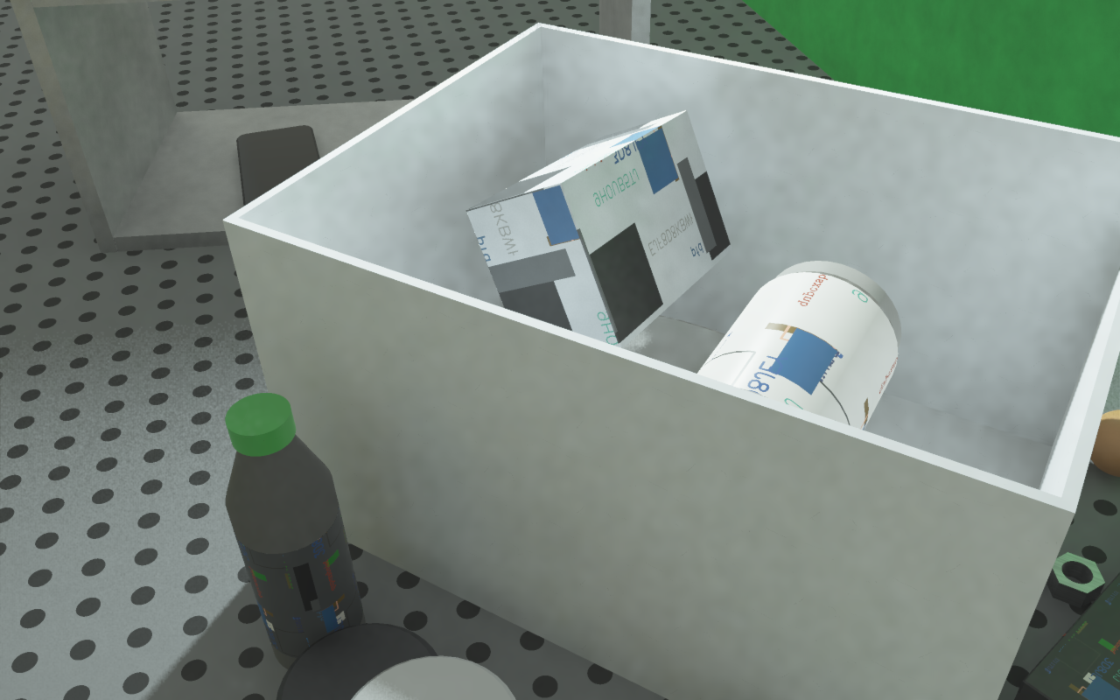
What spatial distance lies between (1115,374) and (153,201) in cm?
81.7

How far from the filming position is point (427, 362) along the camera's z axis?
48.9 cm

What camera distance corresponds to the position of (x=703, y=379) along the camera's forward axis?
1.334 feet

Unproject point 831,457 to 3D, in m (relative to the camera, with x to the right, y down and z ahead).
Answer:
(0.103, 0.041, 0.389)

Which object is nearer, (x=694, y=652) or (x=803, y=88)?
(x=694, y=652)

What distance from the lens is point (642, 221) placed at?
22.99 inches

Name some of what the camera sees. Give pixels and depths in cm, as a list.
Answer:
- bottle (289, 528): 48.9 cm
- nut (1079, 572): 59.3 cm

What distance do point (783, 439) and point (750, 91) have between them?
325 millimetres

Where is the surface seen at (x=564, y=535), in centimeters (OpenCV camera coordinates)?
(0.2, 9.2, 50.9)

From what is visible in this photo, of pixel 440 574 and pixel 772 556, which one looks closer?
pixel 772 556

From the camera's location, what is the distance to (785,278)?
54.3 centimetres

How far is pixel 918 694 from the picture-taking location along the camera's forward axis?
0.438 metres

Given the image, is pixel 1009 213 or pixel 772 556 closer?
pixel 772 556

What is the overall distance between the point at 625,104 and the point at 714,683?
1.277 ft

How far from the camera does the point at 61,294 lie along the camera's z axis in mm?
855

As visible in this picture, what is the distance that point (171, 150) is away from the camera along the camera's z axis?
1.025 m

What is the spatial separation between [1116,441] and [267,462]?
508 millimetres

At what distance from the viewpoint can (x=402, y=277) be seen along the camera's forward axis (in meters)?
0.468
